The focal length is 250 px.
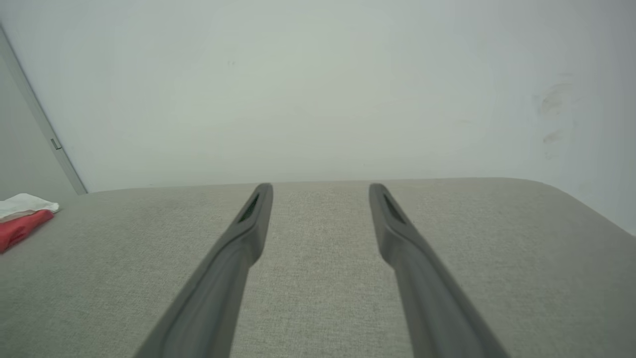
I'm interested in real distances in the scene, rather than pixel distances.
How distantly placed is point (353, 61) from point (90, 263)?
23.48 inches

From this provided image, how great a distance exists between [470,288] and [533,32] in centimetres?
56.4

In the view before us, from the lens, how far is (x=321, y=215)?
1.216 feet

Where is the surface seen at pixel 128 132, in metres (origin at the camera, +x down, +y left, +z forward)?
(-0.131, 0.560, 0.707)

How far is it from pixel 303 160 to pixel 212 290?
60.6 centimetres

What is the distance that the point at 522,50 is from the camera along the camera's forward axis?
1.627 ft

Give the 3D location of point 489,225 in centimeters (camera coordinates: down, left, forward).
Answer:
(6.6, -23.2, 32.0)

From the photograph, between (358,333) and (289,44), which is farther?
(289,44)

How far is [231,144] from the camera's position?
676 millimetres

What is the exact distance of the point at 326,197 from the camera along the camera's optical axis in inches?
16.89

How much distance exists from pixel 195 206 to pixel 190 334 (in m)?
0.433

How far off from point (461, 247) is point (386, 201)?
254 mm

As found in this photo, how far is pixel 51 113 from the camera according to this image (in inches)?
28.19

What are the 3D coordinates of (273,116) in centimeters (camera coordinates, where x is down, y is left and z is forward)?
(-15.6, 11.2, 62.6)

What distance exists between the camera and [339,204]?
1.310 feet

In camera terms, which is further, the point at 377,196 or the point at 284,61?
the point at 284,61

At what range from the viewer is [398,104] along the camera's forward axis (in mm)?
575

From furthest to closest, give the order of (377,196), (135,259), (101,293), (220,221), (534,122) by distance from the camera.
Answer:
(534,122) > (220,221) > (135,259) > (101,293) > (377,196)

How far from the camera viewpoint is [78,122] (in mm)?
717

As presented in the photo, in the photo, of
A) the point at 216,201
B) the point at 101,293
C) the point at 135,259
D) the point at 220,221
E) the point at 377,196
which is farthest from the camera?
the point at 216,201

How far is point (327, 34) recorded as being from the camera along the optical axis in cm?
53.7

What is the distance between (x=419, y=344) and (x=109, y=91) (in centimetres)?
90.3

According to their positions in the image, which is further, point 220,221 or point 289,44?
point 289,44
